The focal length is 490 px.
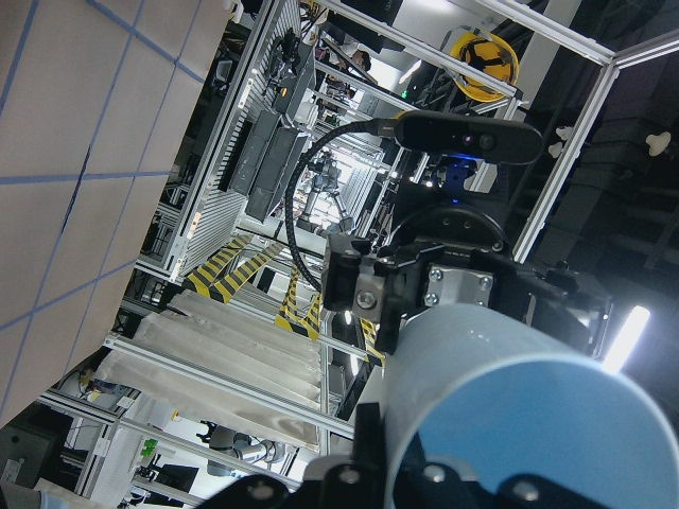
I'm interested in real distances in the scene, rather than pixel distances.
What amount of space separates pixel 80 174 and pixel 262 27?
115.7cm

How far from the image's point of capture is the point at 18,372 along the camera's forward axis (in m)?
0.85

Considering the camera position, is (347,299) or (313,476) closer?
(313,476)

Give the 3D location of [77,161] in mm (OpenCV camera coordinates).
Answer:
(-401, -144, 746)

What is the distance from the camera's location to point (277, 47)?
1.92m

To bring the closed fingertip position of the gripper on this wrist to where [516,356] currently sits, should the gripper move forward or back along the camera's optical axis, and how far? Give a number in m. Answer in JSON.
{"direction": "back", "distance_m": 0.031}

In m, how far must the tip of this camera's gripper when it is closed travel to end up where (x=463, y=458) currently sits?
0.05

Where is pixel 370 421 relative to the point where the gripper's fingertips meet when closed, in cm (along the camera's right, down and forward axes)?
(-0.4, -0.9, -1.7)

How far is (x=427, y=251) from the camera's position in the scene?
0.24 m

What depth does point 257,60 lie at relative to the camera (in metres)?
1.76

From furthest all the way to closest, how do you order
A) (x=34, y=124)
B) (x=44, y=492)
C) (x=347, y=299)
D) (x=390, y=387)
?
(x=34, y=124)
(x=44, y=492)
(x=347, y=299)
(x=390, y=387)

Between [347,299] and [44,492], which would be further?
[44,492]

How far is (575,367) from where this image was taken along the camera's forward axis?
0.16 metres

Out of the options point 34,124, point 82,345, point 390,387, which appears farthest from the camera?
point 82,345

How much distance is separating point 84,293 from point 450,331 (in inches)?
40.14

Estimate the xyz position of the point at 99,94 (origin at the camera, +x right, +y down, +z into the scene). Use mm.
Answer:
(-359, -239, 725)

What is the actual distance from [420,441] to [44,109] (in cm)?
65.4

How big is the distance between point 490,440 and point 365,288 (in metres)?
0.08

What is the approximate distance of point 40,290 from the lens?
80.6cm

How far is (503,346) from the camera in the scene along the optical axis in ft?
0.45

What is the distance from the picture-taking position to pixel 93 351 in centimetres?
123.5

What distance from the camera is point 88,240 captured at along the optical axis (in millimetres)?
913

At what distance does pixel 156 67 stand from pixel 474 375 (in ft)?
3.05

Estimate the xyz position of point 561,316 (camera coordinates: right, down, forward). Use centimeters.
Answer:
(8.9, 2.4, 20.1)

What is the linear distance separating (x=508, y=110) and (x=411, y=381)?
6.408ft

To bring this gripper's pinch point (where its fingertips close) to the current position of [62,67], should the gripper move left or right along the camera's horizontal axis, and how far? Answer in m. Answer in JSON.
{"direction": "left", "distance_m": 0.358}

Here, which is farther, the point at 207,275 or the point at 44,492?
the point at 207,275
